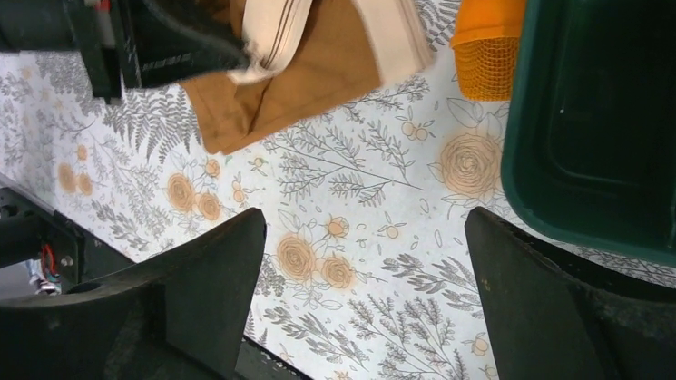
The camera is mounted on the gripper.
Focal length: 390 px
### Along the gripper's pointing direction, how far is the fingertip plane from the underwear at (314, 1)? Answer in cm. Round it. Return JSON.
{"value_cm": 19}

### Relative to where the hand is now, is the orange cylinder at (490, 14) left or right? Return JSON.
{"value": "right"}

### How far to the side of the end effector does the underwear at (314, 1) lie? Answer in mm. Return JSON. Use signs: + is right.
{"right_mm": -37}

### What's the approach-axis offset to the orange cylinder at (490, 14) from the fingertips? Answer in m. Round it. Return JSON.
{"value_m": 0.10}

